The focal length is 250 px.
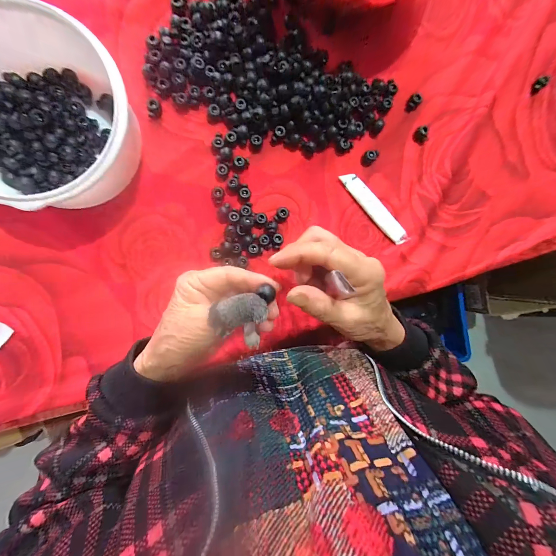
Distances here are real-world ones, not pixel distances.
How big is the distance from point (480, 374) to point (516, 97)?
98.0 cm

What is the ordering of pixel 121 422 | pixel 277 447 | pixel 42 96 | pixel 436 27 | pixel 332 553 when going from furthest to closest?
pixel 436 27, pixel 42 96, pixel 121 422, pixel 277 447, pixel 332 553

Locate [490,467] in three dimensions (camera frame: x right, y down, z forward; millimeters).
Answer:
(119, 106, 141)

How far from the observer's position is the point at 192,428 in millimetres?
210

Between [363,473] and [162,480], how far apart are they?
0.14 meters

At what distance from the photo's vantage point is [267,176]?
12.20 inches

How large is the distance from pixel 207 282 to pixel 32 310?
22.5cm

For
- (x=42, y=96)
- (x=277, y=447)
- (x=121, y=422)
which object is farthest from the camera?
(x=42, y=96)

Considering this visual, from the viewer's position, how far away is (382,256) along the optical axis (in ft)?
1.05

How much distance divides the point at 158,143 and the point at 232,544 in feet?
1.16

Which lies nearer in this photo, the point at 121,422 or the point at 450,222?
the point at 121,422

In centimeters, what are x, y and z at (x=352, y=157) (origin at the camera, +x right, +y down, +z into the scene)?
(9.2, -14.9, 31.3)

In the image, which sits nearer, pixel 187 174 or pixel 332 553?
pixel 332 553

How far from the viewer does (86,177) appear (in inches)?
8.42

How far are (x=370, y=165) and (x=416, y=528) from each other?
33.3 centimetres

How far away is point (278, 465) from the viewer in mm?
170

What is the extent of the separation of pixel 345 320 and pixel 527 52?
44.4 centimetres

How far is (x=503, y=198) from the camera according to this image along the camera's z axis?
1.111 ft

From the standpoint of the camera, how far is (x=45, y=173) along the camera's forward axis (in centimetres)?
26.2

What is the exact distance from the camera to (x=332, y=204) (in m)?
0.31

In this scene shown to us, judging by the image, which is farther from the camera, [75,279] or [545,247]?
[545,247]

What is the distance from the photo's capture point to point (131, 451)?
21.4cm

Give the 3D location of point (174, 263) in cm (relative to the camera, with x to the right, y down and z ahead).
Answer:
(-12.3, -1.7, 29.9)
